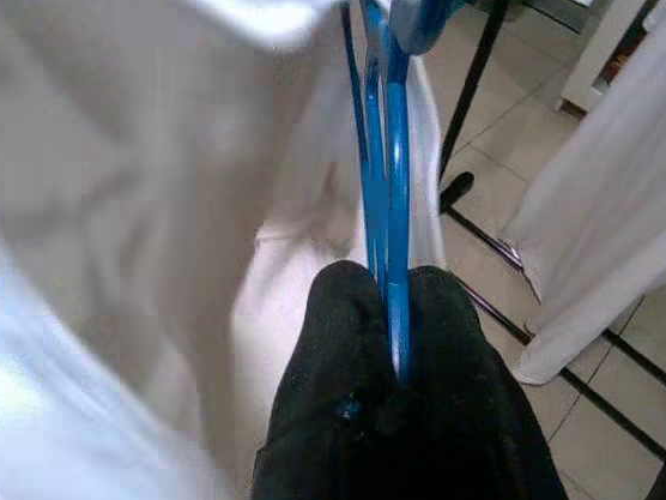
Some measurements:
Along the optical axis, the point at (629,16) is offset behind the point at (428,426) by 100 cm.
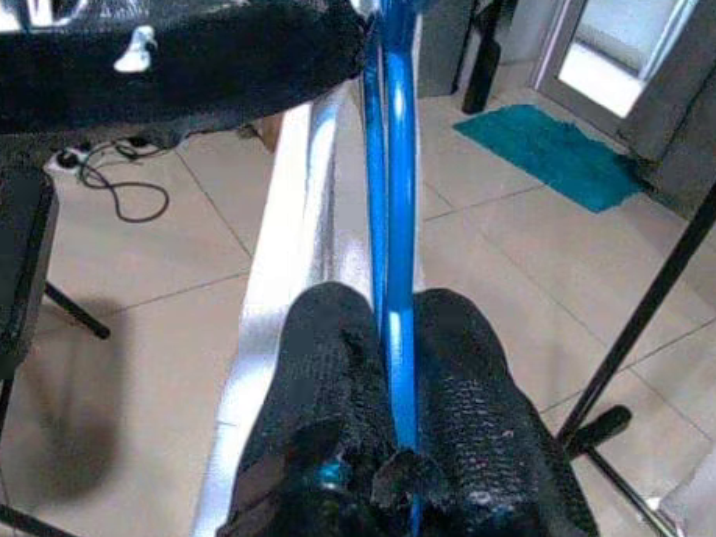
Along the optical axis, the point at (70,484) is offset behind the point at (326,305) by 84 cm.
